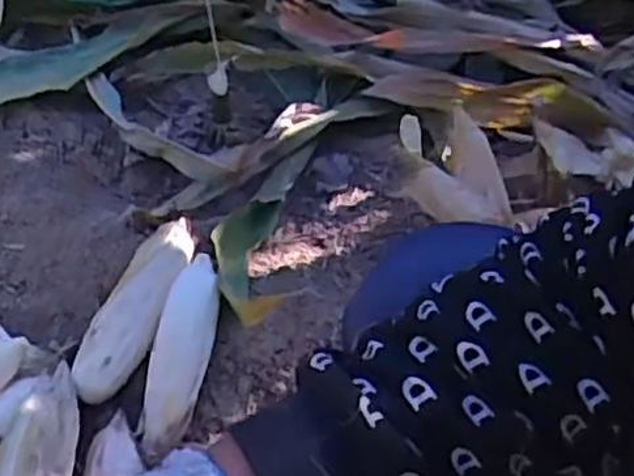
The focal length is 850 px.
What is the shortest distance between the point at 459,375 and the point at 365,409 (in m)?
0.043

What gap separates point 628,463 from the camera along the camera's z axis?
37.0cm

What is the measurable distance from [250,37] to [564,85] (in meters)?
0.534

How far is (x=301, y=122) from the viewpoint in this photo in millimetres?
1303

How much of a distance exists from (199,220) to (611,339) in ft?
2.944

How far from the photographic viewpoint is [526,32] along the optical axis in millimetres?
1317

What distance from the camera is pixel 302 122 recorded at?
1.303 metres

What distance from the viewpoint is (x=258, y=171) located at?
1.248 meters

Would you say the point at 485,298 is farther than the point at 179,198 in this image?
No

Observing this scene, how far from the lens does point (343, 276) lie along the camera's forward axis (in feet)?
3.498

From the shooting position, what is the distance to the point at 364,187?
1.221 m

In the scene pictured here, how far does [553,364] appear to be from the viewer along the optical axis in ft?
1.132

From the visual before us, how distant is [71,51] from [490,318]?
1.260 meters

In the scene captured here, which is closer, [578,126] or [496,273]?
[496,273]

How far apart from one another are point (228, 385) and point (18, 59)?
0.781 m

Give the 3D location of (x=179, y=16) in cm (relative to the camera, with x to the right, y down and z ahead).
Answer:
(-23.5, -37.9, 146.3)

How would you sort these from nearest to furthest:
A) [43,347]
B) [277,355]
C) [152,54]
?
1. [277,355]
2. [43,347]
3. [152,54]

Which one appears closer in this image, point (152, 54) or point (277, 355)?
point (277, 355)

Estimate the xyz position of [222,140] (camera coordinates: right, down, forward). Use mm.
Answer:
(-146, -151, 1323)

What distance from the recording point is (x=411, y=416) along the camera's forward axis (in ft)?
1.108

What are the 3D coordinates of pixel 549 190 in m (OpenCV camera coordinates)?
(0.301, -0.062, 1.094)

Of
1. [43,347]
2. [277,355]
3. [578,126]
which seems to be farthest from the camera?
[578,126]

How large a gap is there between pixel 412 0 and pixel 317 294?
63.0 cm
